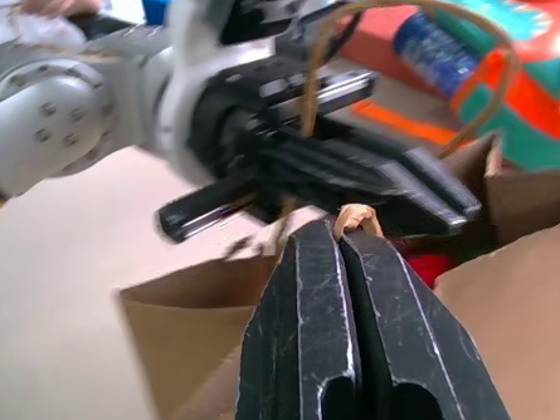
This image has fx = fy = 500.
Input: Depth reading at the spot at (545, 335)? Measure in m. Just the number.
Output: 0.144
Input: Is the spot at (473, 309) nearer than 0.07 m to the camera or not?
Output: Nope
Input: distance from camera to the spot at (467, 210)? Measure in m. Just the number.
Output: 0.160
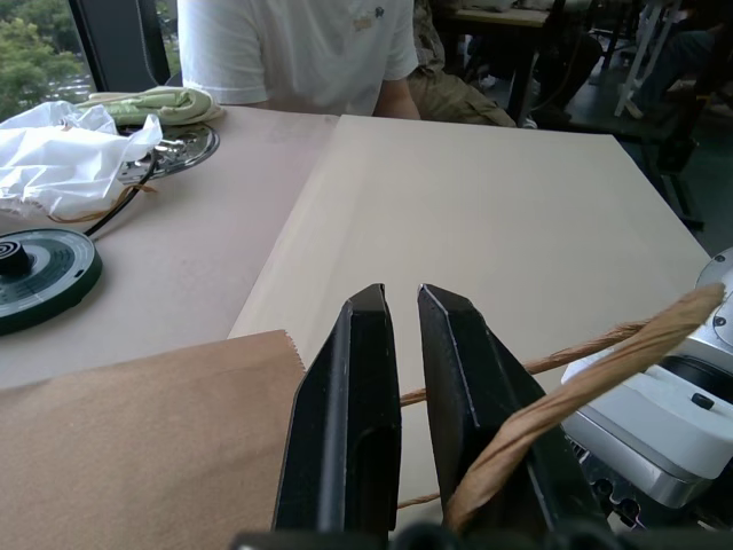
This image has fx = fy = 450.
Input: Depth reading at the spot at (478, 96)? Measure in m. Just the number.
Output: 1.189
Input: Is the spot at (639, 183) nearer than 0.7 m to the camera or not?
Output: Yep
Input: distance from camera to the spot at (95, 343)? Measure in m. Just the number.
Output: 0.298
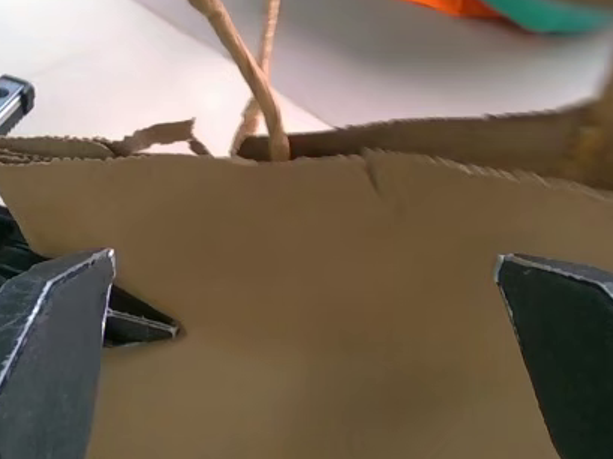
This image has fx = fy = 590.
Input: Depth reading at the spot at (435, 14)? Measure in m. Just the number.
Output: 0.393
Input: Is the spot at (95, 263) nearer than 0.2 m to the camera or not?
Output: Yep
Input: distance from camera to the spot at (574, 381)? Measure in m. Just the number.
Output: 0.085
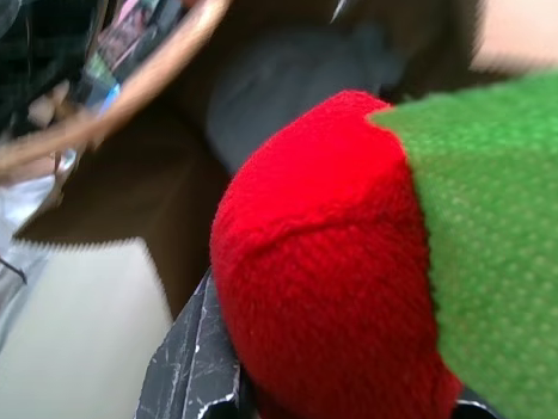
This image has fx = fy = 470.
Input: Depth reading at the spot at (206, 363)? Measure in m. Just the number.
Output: 0.062
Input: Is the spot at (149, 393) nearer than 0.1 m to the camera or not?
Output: Yep
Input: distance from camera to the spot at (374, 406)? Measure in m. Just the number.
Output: 0.056
